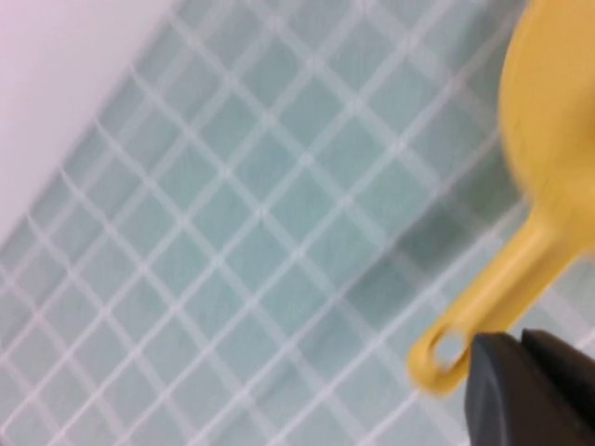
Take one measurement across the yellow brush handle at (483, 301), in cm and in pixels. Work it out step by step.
Physical size: about 3.2 cm
Edges: (468, 288), (510, 325)
Apparent size = sqrt((510 - 468)^2 + (325 - 288)^2) = 56 px
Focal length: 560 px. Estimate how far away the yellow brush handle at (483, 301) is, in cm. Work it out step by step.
Depth = focal length * physical size / apparent size = 560 * 3.2 / 56 = 32.0 cm
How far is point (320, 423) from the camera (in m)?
0.411
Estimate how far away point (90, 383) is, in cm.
47.9
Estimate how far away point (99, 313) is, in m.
0.480
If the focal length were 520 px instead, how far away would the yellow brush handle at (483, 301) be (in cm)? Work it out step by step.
Depth = focal length * physical size / apparent size = 520 * 3.2 / 56 = 29.7 cm
